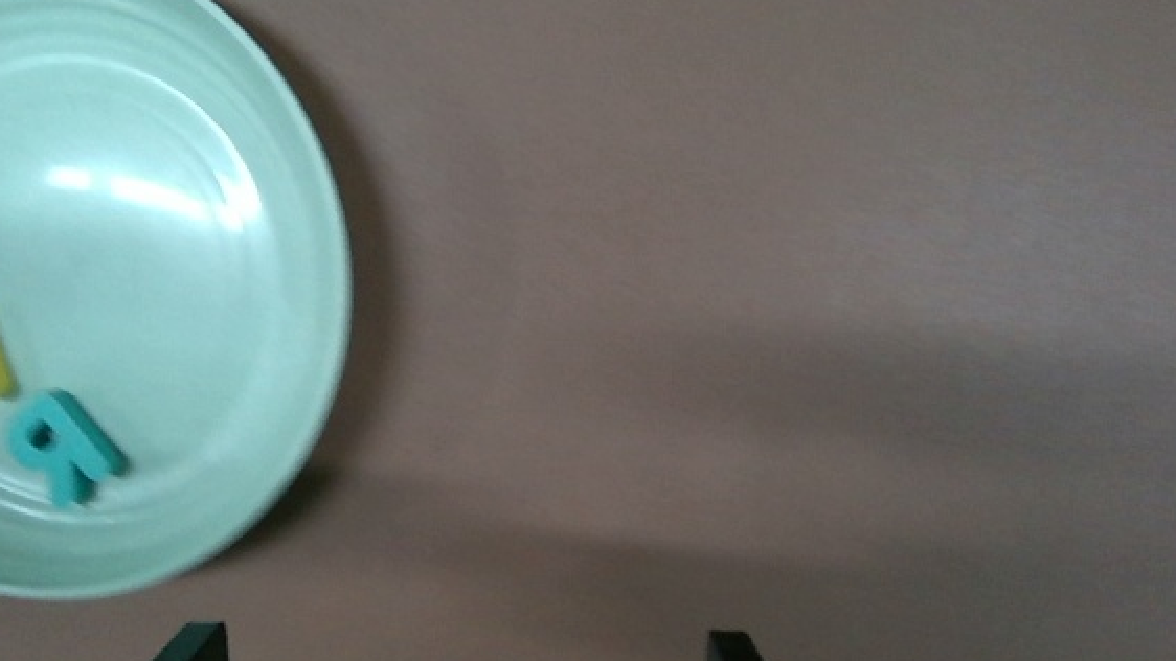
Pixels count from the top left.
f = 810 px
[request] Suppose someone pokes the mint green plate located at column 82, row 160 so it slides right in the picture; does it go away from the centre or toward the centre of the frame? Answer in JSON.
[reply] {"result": "toward the centre"}
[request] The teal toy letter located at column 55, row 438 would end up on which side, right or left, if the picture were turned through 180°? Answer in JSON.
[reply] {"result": "right"}
